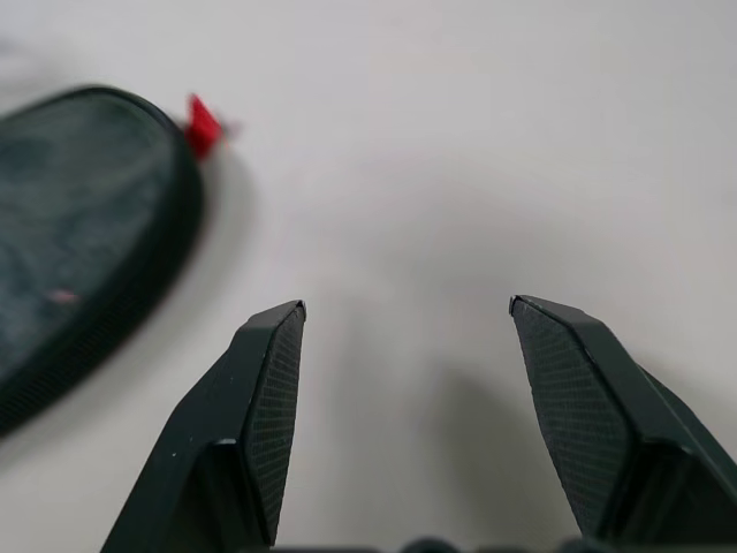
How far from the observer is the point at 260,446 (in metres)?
0.066

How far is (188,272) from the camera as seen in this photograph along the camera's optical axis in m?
0.172

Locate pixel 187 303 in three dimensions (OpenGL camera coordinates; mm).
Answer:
(-64, -10, -165)

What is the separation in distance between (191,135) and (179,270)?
0.232ft

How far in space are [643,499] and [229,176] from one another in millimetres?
181

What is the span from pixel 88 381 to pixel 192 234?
0.211 feet

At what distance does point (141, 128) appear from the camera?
0.192 m

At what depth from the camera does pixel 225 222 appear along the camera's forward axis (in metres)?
0.182

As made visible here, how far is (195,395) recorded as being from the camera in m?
0.066

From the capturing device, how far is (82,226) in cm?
16.7

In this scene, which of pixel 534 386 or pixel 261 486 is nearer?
pixel 261 486

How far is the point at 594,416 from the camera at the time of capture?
6.8 cm

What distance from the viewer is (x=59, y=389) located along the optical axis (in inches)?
5.62

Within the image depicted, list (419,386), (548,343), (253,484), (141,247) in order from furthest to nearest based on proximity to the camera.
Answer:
(141,247), (419,386), (548,343), (253,484)

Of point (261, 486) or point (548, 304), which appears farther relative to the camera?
point (548, 304)

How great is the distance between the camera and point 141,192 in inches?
6.67

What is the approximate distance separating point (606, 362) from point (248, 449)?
0.176 feet

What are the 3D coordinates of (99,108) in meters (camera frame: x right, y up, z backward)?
(-0.120, 0.077, -0.206)

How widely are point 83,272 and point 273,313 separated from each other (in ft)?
0.329

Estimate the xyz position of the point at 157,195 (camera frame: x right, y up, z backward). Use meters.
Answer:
(-0.076, 0.030, -0.167)

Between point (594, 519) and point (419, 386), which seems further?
point (419, 386)

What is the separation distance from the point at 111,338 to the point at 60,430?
32 mm

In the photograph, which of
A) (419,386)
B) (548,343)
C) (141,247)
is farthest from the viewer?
(141,247)
